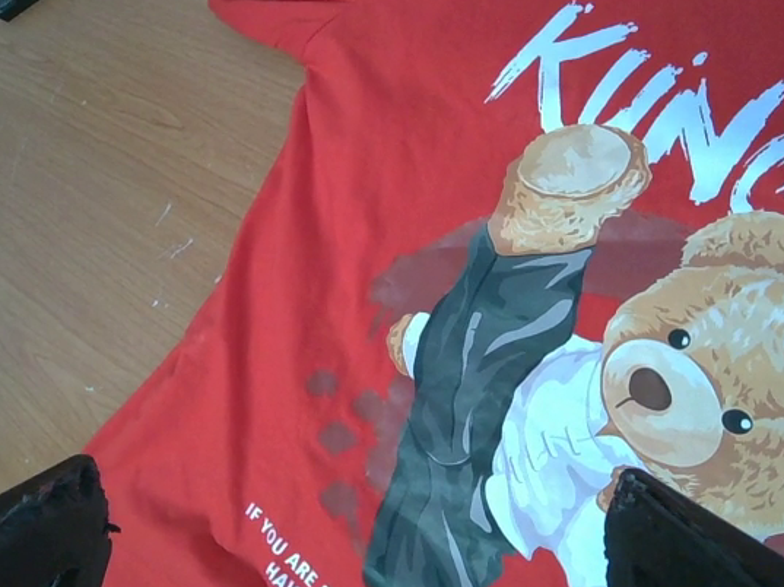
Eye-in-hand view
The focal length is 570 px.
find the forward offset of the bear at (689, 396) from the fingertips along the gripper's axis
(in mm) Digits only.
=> 120
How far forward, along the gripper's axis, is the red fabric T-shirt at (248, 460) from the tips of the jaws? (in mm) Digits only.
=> 173
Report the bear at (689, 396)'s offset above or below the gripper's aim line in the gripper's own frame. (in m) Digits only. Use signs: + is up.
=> -0.075
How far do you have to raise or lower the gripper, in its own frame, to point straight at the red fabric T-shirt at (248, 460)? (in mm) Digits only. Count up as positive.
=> -164
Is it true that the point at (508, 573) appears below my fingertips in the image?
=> yes
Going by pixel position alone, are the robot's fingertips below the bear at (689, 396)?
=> yes
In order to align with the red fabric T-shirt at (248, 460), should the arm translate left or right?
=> left
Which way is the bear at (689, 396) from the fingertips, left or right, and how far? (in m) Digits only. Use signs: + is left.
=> -0.138
